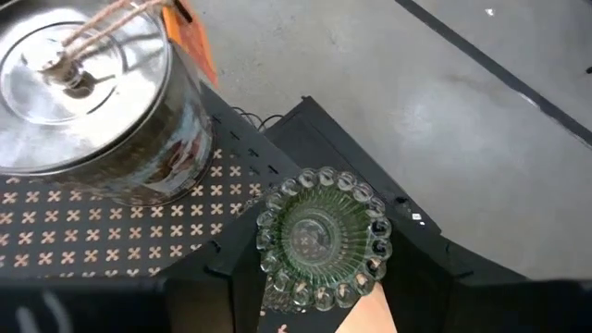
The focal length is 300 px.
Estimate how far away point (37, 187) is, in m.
0.17
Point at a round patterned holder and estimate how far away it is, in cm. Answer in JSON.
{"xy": [324, 243], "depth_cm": 9.2}
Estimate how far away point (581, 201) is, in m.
1.25
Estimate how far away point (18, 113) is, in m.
0.10
